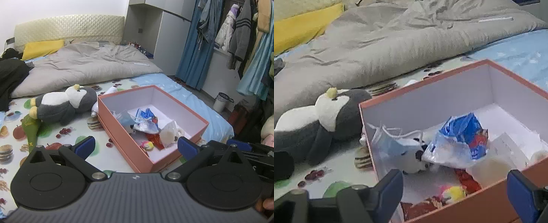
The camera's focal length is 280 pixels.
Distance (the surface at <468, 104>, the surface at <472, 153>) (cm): 21
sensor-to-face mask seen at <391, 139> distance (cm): 42
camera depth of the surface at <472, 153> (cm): 45
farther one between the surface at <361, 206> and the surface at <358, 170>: surface at <358, 170>
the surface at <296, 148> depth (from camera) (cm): 60
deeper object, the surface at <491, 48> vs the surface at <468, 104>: surface at <491, 48>
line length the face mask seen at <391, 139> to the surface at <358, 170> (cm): 20
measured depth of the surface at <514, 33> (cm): 99
